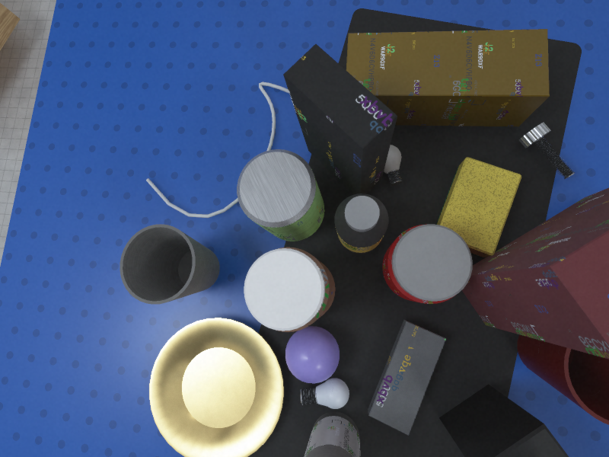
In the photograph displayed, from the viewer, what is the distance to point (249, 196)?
34.5cm

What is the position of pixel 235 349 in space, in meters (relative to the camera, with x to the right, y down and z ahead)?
(-0.078, 0.138, 0.429)

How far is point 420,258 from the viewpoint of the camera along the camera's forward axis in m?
0.331

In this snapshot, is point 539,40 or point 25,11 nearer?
point 539,40

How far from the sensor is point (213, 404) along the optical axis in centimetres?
42.4

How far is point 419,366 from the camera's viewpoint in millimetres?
386

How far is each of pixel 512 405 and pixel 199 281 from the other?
1.013 feet

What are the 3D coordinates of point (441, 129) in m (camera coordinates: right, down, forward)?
(0.161, -0.117, 0.444)

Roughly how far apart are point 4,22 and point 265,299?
65.17 inches

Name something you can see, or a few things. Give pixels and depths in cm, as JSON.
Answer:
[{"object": "box", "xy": [454, 75], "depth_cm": 37.8}, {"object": "ball", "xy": [312, 354], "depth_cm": 36.8}, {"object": "bulb", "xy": [326, 394], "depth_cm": 38.7}]

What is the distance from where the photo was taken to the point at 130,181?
487 mm

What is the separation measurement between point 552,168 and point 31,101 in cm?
175.2

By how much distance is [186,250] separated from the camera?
1.485 ft

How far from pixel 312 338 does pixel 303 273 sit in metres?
0.102

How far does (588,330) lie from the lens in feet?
0.692

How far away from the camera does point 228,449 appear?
1.334 ft

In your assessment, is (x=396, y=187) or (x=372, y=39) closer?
(x=372, y=39)
